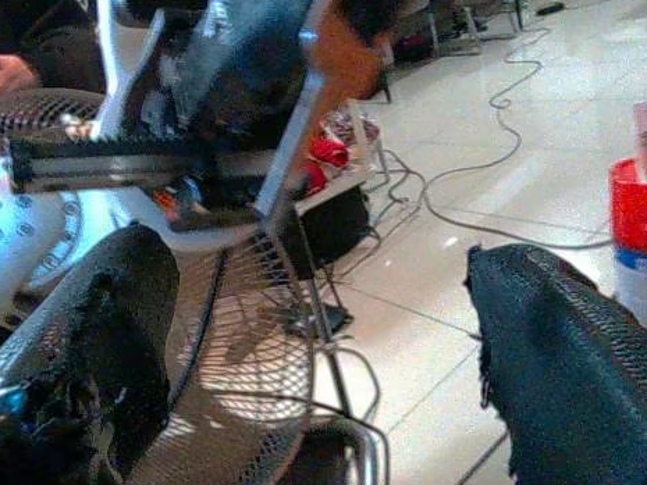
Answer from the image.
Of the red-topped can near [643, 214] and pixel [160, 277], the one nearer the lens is pixel [160, 277].
